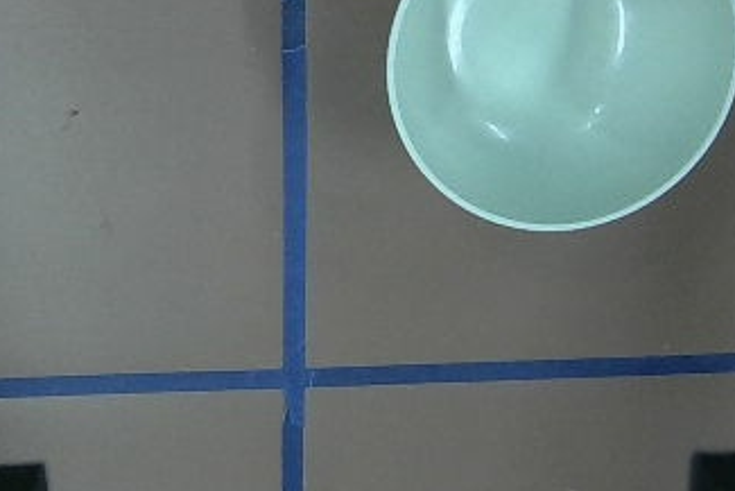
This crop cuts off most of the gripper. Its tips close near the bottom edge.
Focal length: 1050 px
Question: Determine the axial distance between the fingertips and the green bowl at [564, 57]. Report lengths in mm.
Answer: 294mm.

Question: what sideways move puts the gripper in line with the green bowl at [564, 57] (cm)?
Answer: 10.6cm right.

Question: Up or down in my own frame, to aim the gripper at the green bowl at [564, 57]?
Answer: Up.

